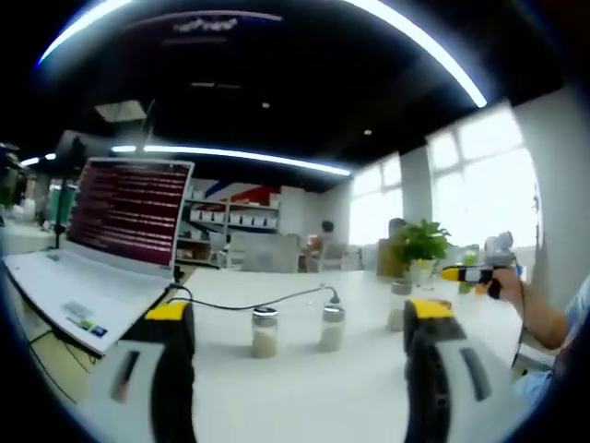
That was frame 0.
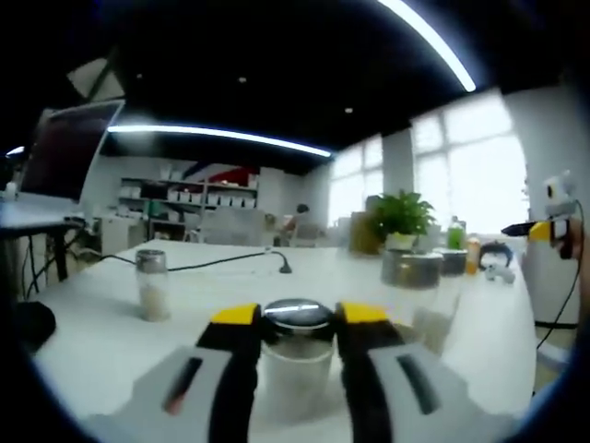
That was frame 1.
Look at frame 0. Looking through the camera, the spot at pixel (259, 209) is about 5.1 m away.
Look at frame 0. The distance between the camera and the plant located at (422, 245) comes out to 0.9 m.
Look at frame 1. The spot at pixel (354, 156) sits 3.8 m from the camera.
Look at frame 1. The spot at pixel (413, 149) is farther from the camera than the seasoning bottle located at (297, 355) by 2.4 m.
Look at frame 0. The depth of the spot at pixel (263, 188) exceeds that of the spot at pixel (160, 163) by 5.0 m.
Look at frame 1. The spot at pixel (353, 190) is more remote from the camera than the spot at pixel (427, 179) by 1.5 m.
